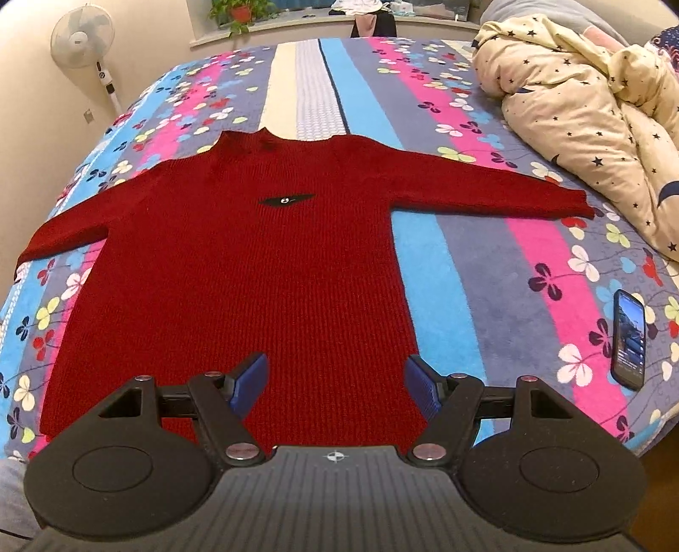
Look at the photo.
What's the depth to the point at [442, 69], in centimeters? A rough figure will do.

Approx. 92 centimeters.

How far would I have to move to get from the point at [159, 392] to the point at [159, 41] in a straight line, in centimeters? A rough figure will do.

Approx. 226 centimeters.

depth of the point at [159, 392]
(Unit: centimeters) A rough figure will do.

Approx. 8 centimeters.

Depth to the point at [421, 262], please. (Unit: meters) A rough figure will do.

Approx. 0.42 meters.

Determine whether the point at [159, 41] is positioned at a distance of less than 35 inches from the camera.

No.

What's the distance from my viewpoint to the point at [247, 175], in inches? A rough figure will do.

Approx. 21 inches.

